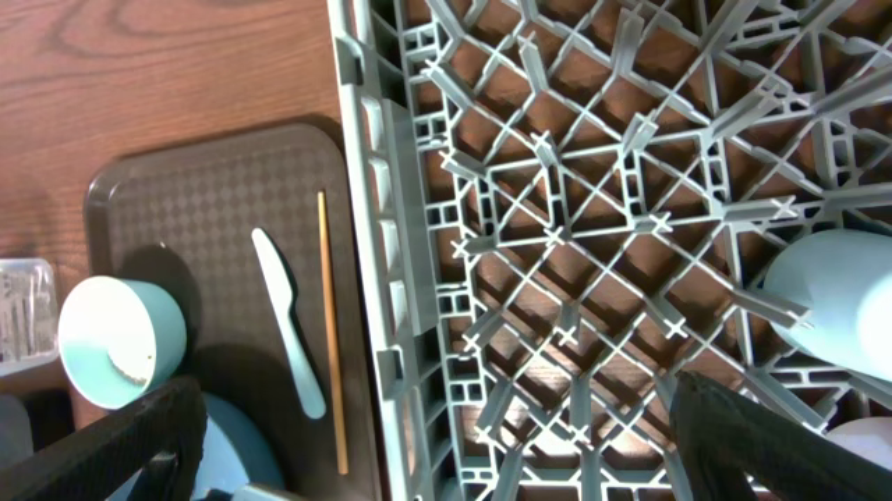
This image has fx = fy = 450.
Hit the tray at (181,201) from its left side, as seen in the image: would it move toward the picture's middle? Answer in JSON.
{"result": "yes"}

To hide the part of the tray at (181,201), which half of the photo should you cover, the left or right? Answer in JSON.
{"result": "left"}

